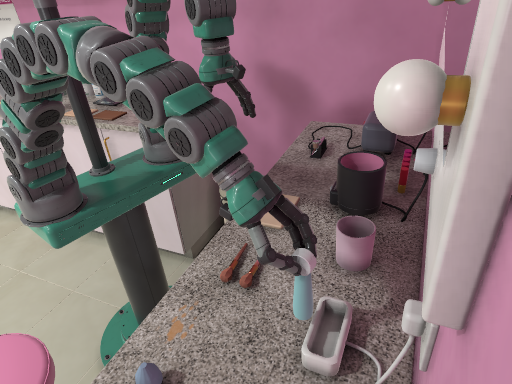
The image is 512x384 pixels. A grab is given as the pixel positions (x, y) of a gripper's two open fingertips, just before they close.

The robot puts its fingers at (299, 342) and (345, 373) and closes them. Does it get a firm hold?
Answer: Yes

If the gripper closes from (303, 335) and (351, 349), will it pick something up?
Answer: Yes

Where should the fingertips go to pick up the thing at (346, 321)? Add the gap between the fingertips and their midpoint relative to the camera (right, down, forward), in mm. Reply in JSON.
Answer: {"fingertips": [[305, 330], [352, 345]], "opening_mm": 81, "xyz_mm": [124, 251, 607]}

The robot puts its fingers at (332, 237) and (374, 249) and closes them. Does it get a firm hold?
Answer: Yes

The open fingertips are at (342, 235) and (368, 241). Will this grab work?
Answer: No

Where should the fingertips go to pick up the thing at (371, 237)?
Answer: [[333, 235], [377, 240]]

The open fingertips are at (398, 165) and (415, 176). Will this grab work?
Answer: Yes

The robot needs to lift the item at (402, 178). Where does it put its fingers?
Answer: [[396, 172], [412, 174]]

